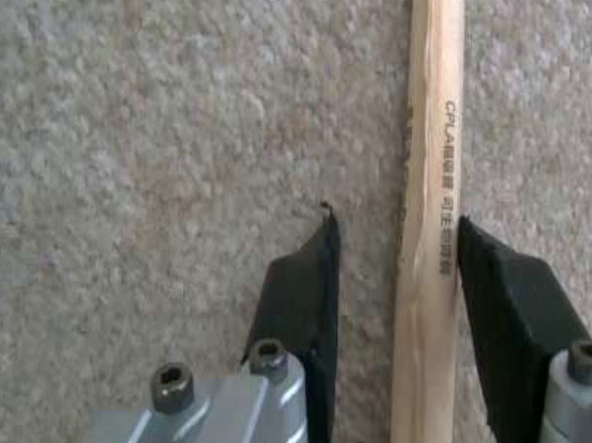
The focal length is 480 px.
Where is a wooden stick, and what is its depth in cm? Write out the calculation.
Pixel: (428, 200)
Edge pixels: (402, 237), (456, 239)
Size in pixels = sqrt((456 - 402)^2 + (239 - 237)^2) = 54 px
Physical size: about 1.4 cm
Distance = focal length * physical size / size in pixels = 480 * 1.4 / 54 = 12.4 cm
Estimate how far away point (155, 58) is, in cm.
11.8
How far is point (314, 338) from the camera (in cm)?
8.4
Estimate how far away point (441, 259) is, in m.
0.121
